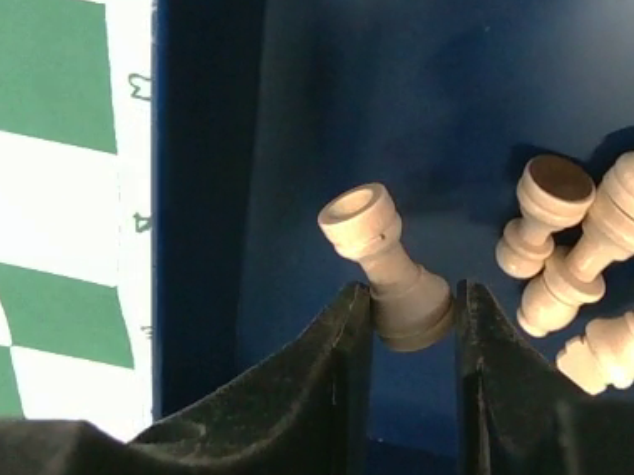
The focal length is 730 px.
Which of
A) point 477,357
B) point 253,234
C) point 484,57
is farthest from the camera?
point 253,234

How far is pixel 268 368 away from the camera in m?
0.101

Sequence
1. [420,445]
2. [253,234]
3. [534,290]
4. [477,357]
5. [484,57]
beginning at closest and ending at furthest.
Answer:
[477,357] → [484,57] → [534,290] → [253,234] → [420,445]

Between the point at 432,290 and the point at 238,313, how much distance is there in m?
0.074

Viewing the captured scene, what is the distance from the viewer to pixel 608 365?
0.152m

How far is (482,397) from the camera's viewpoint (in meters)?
0.085

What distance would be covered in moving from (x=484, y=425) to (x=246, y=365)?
0.138 m

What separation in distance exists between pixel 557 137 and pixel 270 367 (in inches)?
3.27

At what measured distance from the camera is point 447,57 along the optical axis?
144mm

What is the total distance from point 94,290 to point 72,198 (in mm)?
29

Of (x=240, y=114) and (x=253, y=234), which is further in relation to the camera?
(x=253, y=234)

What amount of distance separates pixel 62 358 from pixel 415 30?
5.75 inches

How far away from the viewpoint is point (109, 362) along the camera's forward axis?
22.3cm

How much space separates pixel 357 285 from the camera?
0.466ft

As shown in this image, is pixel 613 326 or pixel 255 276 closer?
pixel 613 326

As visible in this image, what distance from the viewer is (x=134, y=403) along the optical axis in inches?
9.15

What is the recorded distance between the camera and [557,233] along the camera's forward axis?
157mm

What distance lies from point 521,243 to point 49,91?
0.110 m

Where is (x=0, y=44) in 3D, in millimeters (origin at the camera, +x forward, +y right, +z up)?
(169, -67, 42)

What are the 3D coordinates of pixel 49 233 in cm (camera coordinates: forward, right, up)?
(19.8, -6.6, 0.1)

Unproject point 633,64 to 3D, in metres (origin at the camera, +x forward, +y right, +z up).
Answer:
(0.134, 0.062, 0.034)

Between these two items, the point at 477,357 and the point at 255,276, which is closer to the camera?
the point at 477,357

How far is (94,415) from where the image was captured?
0.240 meters
